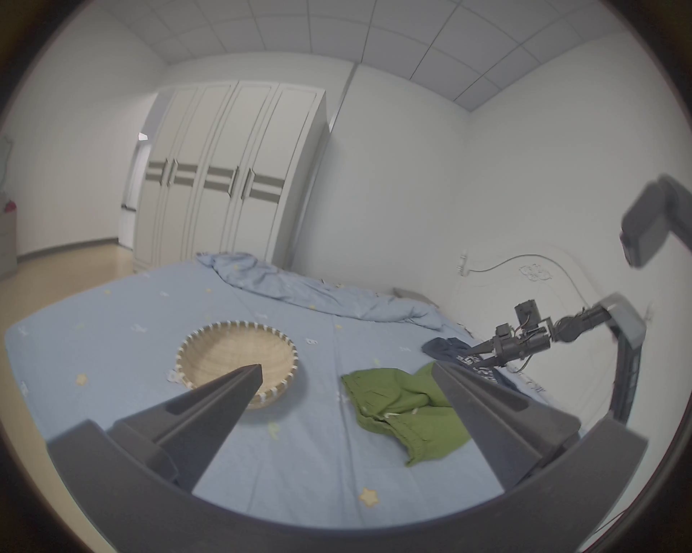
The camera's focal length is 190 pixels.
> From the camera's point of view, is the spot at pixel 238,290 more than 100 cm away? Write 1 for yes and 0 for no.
0
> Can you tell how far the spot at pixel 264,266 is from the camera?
111.1 cm
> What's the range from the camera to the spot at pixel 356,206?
179.4 cm
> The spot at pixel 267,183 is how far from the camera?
122.3 cm
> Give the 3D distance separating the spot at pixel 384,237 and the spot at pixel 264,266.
123.9 cm
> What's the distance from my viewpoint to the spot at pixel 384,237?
188.6 cm
